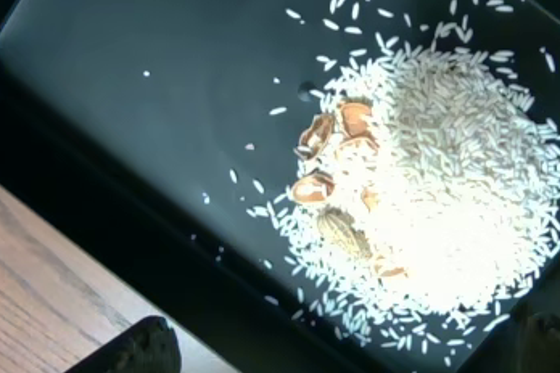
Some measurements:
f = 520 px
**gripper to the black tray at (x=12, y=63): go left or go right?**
left

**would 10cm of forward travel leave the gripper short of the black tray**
Yes.

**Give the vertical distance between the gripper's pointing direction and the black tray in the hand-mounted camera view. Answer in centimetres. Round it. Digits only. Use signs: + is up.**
1

